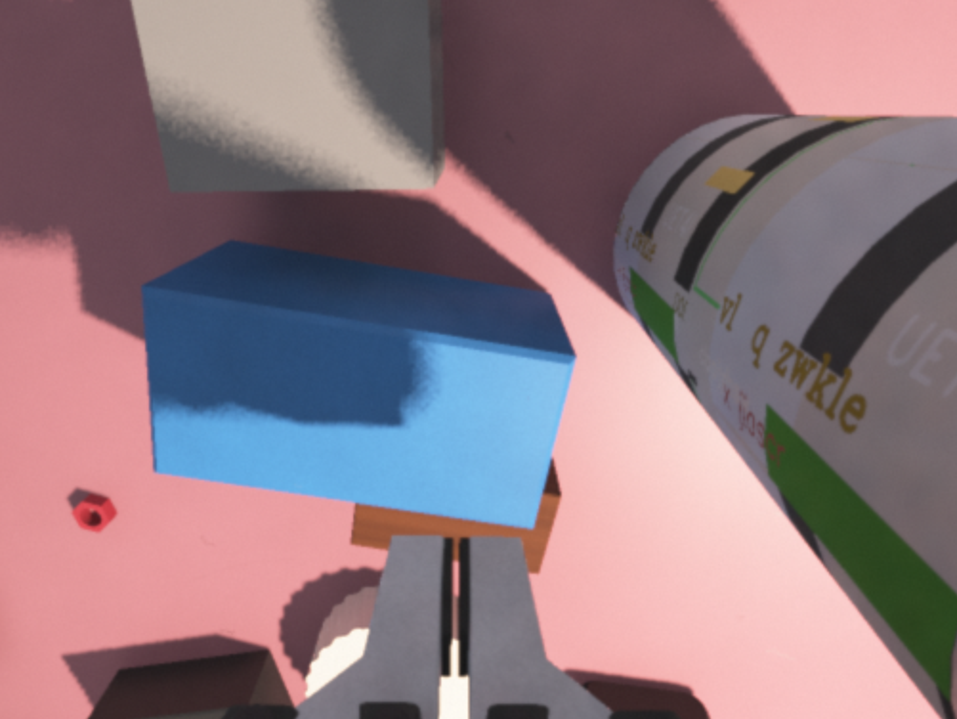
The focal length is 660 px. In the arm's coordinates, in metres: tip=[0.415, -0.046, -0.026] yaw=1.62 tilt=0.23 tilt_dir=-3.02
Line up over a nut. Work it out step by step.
Nut: at (88, 517)
Going straight down, the gripper lands at: (460, 462)
Gap right in the image ≈ -0.110 m
Gap up in the image ≈ -0.047 m
Image right, in the arm's axes = (cos(yaw), sin(yaw)) = (cos(1.62), sin(1.62)) = (-0.049, 0.999)
Image up, in the arm's axes = (-sin(yaw), cos(yaw)) = (-0.999, -0.049)
Move = gap right · image right + gap up · image up = -0.110 · (-0.049, 0.999) + (-0.047) · (-0.999, -0.049) = (0.052, -0.108) m
New position = tip + move = (0.415, -0.046) + (0.052, -0.108) = (0.467, -0.154) m
Distance to move = √(0.052² + (-0.108)²) = 0.120 m
Lined up already (within 0.02 m)? 0.120 ≥ 0.02, so no
